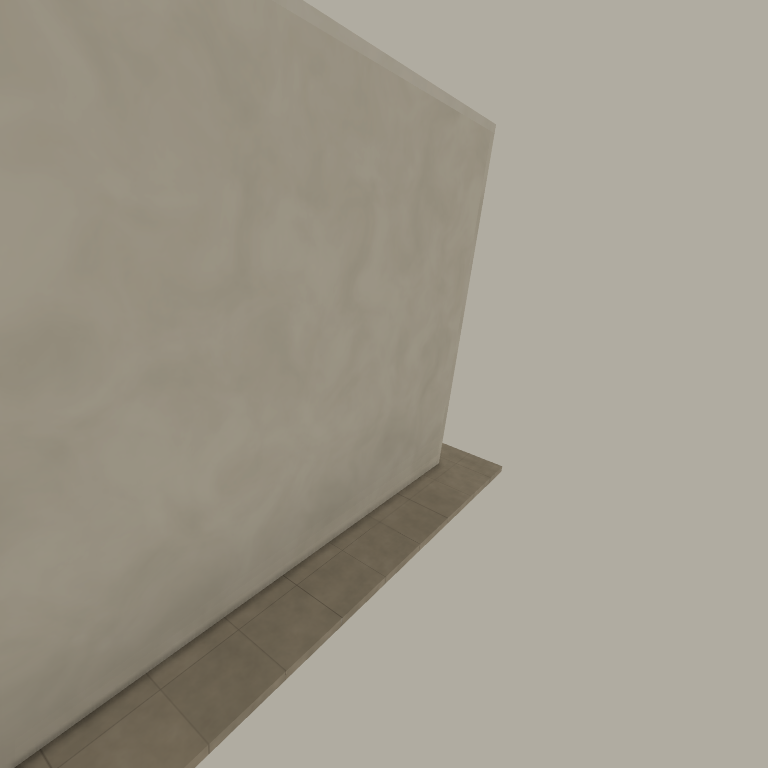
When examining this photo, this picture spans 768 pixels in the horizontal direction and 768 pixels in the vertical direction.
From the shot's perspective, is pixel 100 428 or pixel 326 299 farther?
pixel 326 299

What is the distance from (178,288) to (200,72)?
619mm

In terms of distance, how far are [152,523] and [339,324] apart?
1113 mm

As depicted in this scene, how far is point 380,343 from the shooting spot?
2.45m

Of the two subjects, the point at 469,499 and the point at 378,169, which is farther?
the point at 469,499

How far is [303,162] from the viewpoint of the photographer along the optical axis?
66.39 inches

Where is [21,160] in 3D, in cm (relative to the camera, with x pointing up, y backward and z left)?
(51.1, -103.3, 82.8)

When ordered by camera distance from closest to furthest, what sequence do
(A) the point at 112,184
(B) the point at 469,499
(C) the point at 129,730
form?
(A) the point at 112,184 → (C) the point at 129,730 → (B) the point at 469,499

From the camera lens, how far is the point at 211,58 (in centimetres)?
131.2

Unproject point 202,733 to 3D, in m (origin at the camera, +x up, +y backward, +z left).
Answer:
(-1.216, -1.572, 0.631)

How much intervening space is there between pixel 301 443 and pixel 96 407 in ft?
3.13

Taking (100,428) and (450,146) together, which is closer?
(100,428)

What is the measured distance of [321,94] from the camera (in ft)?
5.47

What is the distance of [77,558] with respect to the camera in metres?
1.40

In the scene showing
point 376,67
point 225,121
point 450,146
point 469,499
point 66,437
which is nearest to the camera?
point 66,437

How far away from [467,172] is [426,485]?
6.843ft

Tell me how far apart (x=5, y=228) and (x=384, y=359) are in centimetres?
173.4

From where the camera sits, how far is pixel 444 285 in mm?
2856

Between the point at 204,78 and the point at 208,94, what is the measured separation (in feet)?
0.13

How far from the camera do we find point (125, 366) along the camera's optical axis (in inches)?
53.41

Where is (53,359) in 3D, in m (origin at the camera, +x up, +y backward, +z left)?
(0.065, -1.196, 0.875)

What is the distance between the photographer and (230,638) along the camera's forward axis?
1.93 meters

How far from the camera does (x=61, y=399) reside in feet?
4.06
